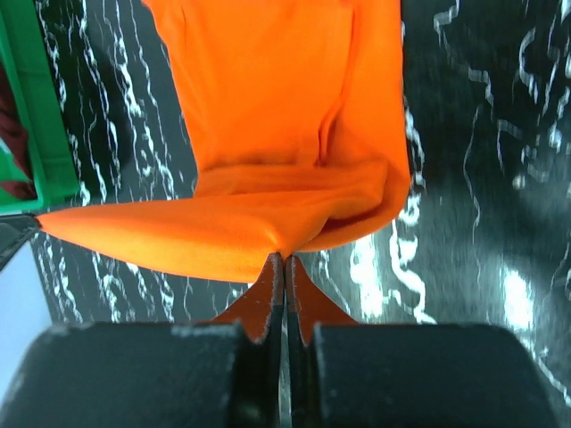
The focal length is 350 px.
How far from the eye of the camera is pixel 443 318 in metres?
0.29

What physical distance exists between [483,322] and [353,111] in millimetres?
195

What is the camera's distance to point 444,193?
0.27m

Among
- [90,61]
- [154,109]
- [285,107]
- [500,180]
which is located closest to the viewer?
[500,180]

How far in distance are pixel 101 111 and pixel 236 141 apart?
0.25m

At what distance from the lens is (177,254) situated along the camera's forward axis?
19.5 cm

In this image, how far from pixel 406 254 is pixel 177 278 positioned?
0.30m

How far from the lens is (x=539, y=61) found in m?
0.22

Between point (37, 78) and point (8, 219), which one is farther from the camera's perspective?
point (37, 78)

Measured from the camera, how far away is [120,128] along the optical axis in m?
0.45

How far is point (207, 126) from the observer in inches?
13.60

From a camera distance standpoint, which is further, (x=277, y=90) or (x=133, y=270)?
(x=133, y=270)

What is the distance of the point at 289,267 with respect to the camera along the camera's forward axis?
0.416ft

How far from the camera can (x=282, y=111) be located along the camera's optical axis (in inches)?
12.06

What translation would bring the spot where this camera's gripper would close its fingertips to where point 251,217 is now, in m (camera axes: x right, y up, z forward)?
(-0.019, 0.020, 0.039)

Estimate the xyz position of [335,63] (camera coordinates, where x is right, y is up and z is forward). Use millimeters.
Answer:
(37, 122, 274)

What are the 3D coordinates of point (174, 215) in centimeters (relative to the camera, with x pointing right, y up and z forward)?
(-7.0, 0.2, 21.2)

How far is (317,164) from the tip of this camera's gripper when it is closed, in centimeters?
16.3

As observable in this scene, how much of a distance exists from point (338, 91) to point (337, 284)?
17.3 cm

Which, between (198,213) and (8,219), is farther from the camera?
(8,219)

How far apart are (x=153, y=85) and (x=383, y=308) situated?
1.147ft

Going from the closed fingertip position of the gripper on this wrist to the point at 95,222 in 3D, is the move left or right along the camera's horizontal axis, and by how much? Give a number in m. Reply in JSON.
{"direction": "left", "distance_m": 0.124}

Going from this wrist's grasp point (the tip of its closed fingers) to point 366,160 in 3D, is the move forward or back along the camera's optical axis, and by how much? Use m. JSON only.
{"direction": "forward", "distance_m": 0.129}

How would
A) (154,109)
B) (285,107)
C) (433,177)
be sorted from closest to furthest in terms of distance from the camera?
(433,177) < (285,107) < (154,109)

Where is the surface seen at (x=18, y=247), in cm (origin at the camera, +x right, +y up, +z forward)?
(-20.3, -2.2, 25.9)

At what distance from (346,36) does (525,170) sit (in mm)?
161

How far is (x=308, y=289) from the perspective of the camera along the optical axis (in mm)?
103
